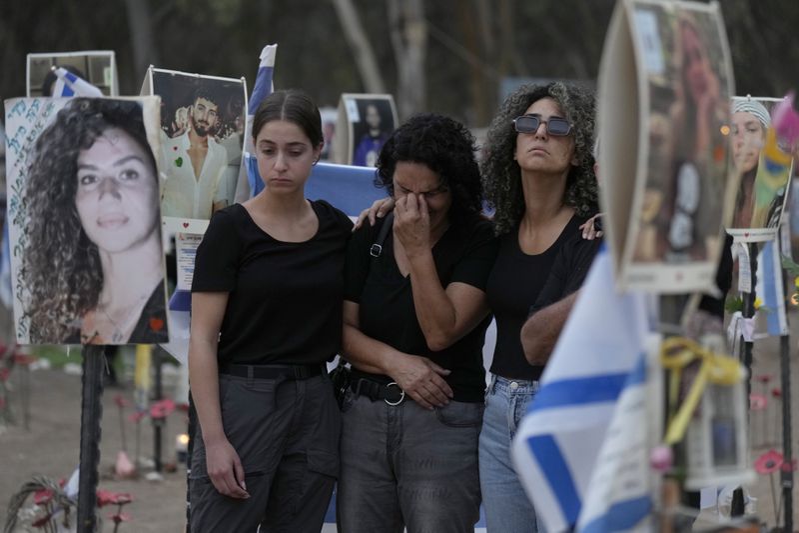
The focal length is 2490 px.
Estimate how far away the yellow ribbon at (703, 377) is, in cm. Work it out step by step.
Endpoints: (672, 336), (672, 446)
Actual span ≈ 18.8 cm
Span in pixels = 446 - 336 = 110 px
Depth = focal length · actual span / span in pixels = 2490 · 18.8 / 110 = 425.6 cm
